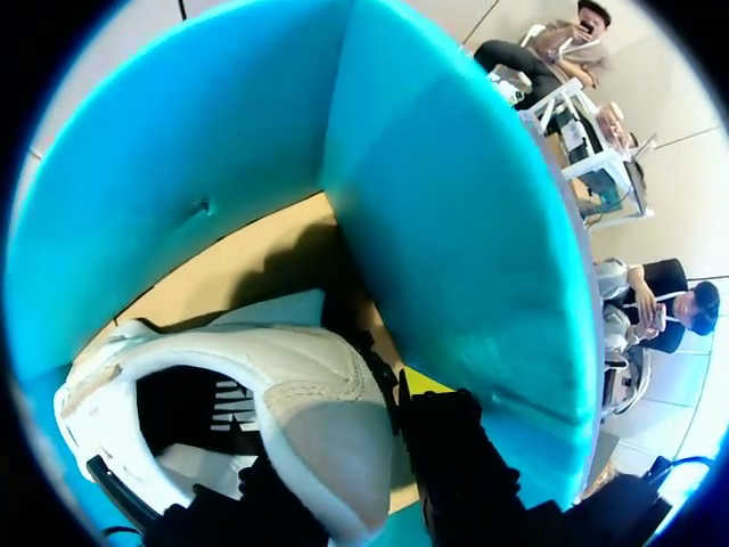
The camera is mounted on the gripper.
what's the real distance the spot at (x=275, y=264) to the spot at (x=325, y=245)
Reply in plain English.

Estimated: 0.035 metres.

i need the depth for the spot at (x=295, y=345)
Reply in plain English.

Estimated at 0.077 metres.

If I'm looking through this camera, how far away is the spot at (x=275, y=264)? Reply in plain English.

0.145 metres from the camera.

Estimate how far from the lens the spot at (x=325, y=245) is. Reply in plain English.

The camera is 0.154 metres from the spot at (x=325, y=245).

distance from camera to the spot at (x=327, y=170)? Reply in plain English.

It's roughly 0.117 metres from the lens.

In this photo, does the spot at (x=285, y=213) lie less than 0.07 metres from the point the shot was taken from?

nope

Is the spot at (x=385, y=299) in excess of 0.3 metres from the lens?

nope

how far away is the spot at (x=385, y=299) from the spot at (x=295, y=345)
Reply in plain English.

About 0.065 metres apart.

